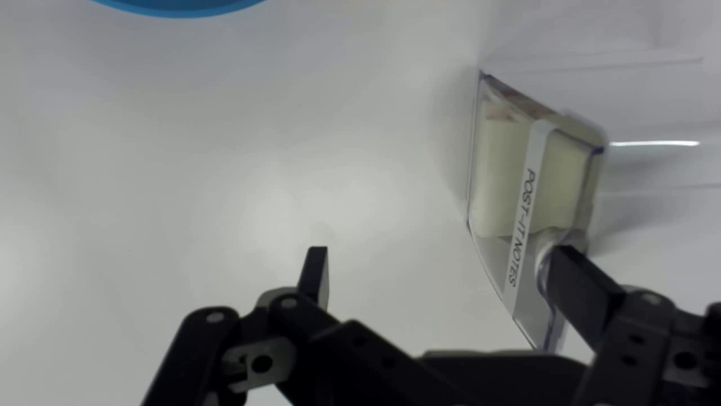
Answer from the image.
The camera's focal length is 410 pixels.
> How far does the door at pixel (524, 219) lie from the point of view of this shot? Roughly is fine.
0.19 meters
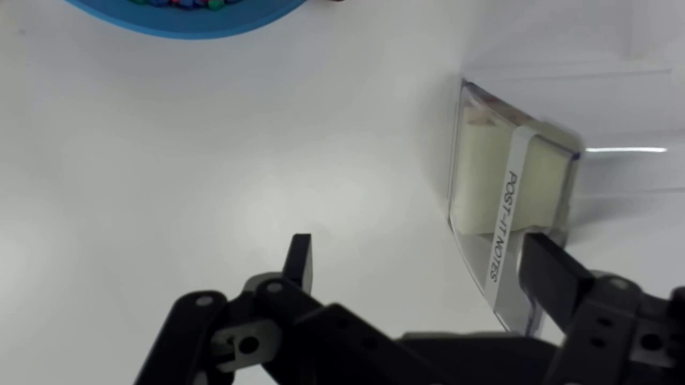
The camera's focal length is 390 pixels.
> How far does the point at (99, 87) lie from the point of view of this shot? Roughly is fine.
0.24 meters
